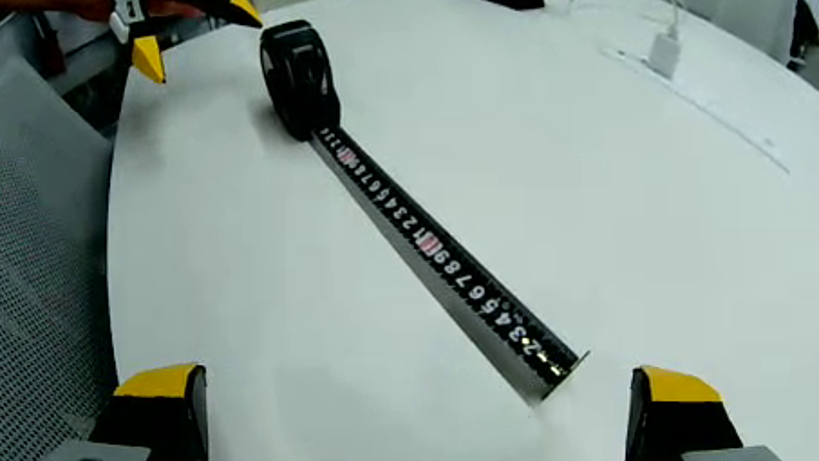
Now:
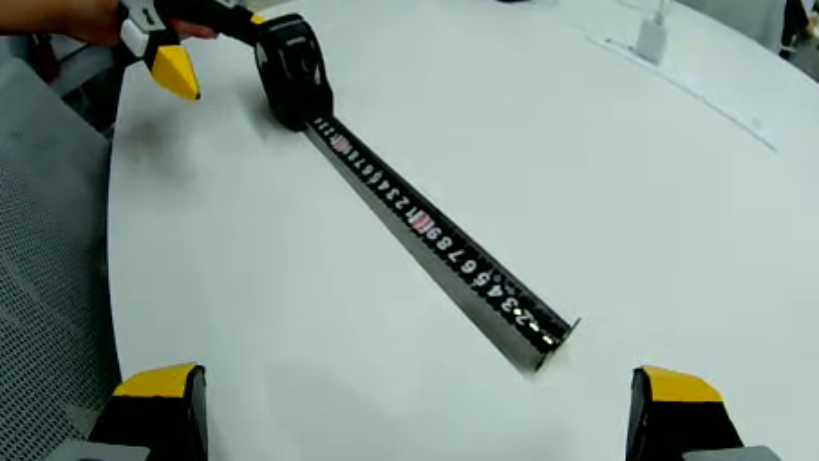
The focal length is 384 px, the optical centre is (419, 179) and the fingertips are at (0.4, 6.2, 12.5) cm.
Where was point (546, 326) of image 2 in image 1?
[554, 356]
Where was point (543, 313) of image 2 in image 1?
[551, 343]
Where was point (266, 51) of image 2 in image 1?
[272, 59]
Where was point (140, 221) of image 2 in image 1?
[140, 221]
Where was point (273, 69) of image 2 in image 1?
[279, 77]
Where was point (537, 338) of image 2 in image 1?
[545, 369]
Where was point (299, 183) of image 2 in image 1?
[302, 191]
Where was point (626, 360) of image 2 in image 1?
[627, 368]
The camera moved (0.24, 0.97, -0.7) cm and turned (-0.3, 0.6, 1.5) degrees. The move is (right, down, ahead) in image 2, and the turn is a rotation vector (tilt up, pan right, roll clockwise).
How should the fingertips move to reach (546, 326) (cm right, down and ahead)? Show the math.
Match in image 1: (554, 356)
Lens distortion: too large to triangulate
Depth by eye ~ 15.9 cm
Right of the camera ~ 5.8 cm
Down from the camera ~ 6.7 cm
From the fingertips = (right, down, depth) - fingertips = (5.8, 6.7, 15.9) - (0.4, 6.2, 12.5) = (5.4, 0.5, 3.4) cm
Is that point where the fingertips would close? no
